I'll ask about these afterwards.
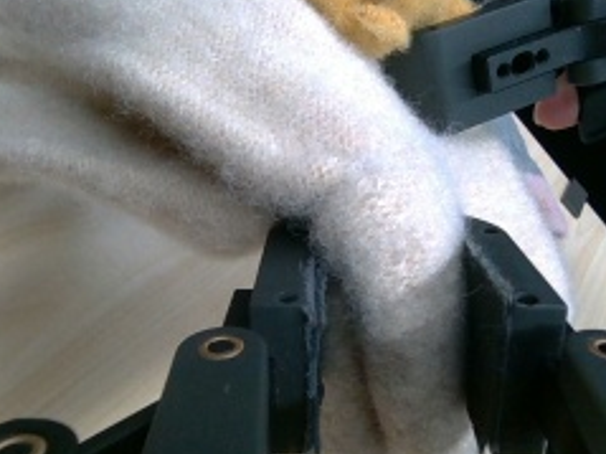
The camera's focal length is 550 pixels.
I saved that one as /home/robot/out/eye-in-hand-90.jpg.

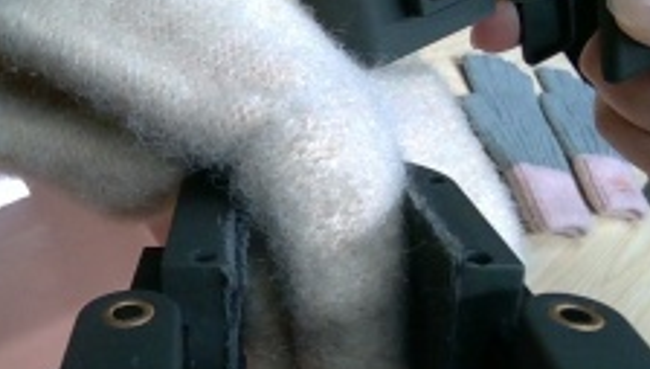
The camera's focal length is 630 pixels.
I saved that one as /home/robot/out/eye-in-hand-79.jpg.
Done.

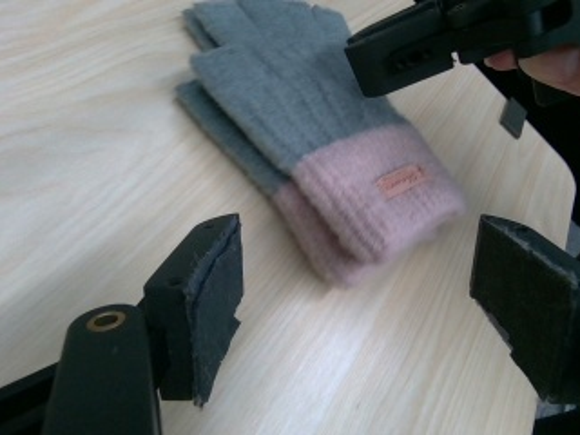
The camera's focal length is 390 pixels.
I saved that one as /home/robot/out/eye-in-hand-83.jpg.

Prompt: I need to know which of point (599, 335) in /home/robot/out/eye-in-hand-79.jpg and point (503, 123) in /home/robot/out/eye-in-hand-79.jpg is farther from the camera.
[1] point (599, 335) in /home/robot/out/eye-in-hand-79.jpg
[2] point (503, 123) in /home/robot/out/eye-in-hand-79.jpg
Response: [2]

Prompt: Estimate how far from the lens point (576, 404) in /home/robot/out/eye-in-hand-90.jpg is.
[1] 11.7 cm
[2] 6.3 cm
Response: [2]

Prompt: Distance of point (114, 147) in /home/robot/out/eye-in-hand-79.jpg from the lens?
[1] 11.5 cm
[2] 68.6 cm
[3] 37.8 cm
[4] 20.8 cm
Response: [1]

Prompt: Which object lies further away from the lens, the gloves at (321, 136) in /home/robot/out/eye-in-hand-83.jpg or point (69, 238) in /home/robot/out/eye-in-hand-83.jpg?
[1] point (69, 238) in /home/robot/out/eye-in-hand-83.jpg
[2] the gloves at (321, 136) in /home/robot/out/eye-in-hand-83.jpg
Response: [2]

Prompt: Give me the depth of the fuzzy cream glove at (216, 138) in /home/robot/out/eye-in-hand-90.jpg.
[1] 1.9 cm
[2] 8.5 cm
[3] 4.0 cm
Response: [2]

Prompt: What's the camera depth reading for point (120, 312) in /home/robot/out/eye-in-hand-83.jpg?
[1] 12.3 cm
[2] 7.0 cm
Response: [2]

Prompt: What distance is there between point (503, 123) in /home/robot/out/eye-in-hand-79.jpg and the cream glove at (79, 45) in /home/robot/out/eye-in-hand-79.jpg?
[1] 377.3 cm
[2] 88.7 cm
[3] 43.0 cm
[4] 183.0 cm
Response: [3]

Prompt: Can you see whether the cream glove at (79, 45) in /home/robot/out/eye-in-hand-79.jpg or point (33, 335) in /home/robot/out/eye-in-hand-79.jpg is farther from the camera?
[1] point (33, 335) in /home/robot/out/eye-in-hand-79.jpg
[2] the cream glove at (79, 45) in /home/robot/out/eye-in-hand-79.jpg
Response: [1]

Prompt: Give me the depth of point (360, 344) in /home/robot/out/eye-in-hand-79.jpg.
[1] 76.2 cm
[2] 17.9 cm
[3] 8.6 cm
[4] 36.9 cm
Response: [3]

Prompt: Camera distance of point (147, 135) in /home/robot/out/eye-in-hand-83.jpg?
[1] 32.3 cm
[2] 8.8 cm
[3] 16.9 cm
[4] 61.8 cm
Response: [3]

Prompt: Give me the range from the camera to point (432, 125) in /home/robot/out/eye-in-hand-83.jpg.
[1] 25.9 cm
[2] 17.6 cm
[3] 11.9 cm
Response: [1]

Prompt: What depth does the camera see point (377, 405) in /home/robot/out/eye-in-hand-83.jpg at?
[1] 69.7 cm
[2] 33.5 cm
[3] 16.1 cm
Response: [3]

